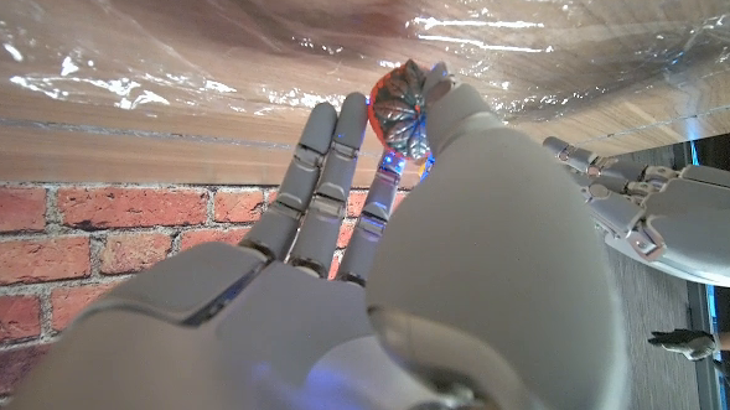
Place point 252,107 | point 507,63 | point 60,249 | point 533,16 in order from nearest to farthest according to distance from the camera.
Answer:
point 533,16 < point 507,63 < point 252,107 < point 60,249

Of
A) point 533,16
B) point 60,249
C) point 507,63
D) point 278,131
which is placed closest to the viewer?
point 533,16

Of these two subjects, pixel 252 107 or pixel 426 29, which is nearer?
pixel 426 29

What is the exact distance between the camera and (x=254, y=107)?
0.226 meters

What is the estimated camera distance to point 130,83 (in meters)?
0.183

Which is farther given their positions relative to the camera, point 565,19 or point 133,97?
point 133,97

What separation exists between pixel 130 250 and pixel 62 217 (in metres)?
0.092

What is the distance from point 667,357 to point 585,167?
179.0cm

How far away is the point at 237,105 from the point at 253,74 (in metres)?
0.049

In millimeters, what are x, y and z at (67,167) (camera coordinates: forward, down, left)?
(355, -41, 364)

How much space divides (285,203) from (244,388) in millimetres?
70

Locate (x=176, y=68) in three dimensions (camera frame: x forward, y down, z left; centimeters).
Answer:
(17.0, -7.4, 11.1)

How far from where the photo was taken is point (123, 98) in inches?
7.83

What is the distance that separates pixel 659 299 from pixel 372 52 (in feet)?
6.359

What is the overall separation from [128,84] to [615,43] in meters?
0.309

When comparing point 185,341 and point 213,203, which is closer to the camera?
point 185,341

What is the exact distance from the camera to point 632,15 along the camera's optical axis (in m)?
0.148

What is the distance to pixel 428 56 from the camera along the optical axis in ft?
0.568

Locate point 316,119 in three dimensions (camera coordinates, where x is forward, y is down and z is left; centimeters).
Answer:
(12.8, -3.6, 2.2)

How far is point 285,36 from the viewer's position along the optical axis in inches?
5.82

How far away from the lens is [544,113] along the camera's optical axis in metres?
0.286

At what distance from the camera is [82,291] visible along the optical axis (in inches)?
16.84

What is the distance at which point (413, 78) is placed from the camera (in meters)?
0.126
